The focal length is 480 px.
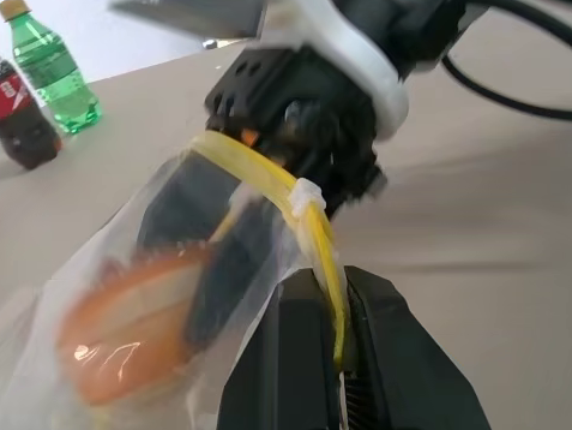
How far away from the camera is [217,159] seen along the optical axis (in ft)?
0.449

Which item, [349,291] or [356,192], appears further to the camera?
[356,192]

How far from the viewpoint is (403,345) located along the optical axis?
68 mm

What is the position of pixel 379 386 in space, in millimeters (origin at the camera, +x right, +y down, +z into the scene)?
(13, 23, 63)

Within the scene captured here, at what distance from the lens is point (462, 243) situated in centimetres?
21.3

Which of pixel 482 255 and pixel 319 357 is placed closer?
pixel 319 357

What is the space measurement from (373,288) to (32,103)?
0.558m

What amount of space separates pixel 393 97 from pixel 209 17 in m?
0.061

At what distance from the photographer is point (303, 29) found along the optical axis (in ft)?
0.468

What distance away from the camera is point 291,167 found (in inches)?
5.86

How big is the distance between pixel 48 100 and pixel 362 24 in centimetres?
52.7

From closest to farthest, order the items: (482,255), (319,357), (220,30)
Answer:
(319,357), (220,30), (482,255)

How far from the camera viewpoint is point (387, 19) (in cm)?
16.0

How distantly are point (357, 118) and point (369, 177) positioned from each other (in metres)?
0.025

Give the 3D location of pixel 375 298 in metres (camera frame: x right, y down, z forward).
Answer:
(0.015, 0.014, 0.078)

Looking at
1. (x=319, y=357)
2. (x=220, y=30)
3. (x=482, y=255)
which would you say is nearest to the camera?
(x=319, y=357)

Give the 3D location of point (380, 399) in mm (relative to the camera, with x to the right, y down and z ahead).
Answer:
(13, 24, 61)

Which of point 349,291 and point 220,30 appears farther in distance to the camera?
point 220,30

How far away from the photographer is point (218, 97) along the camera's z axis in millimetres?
164

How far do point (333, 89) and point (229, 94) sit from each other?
0.035 meters

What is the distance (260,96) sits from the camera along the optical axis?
145mm

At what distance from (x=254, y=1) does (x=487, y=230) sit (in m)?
0.145

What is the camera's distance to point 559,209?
8.23 inches
